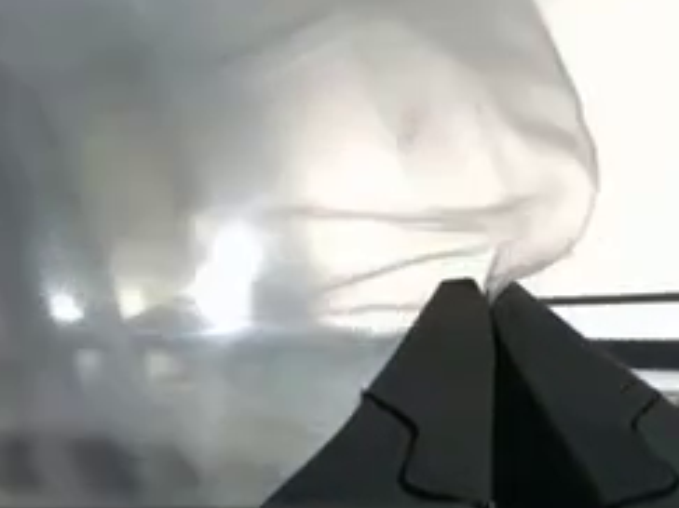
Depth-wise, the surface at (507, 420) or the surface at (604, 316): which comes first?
Closer: the surface at (507, 420)
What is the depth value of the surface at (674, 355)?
I'd say 172cm.
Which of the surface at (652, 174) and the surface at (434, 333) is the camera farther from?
The surface at (652, 174) is farther.
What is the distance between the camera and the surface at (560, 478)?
7cm.
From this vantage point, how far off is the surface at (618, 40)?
That's 237cm.
